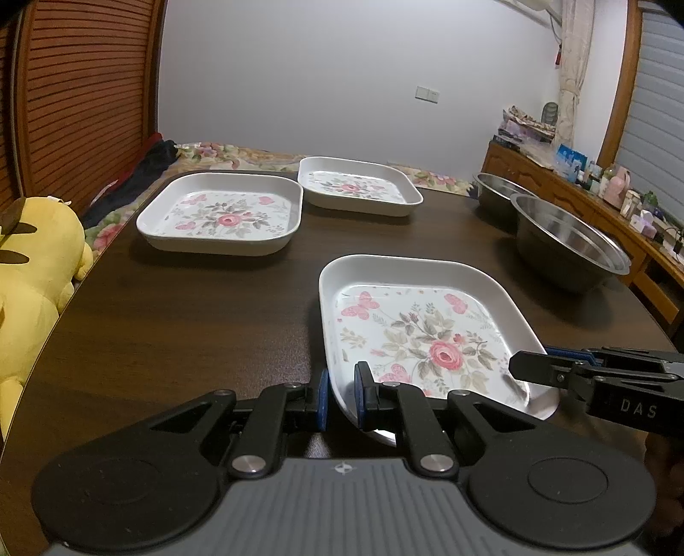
<question>How far off is the point at (x=338, y=94) from whoever took this picture (meters)? Round it. Digits only.</question>
<answer>1.7</answer>
<question>Which of the two, the point at (x=296, y=446) or the point at (x=263, y=116), is further from the camera?</question>
<answer>point at (x=263, y=116)</answer>
<question>How far back from the lens is the point at (x=261, y=316) (meters)? Round it. Digits only.</question>
<answer>0.2</answer>
<question>Checking: how far is the point at (x=488, y=165) from my camera right now (meters)? Round it. Digits only.</question>
<answer>2.1</answer>
<question>camera to the point at (x=322, y=144) longer than camera to the point at (x=529, y=174)?</question>
<answer>Yes.</answer>
<question>How far is the point at (x=338, y=94) to the point at (x=263, y=116) (meters)? Round it. Digits only.</question>
<answer>0.5</answer>
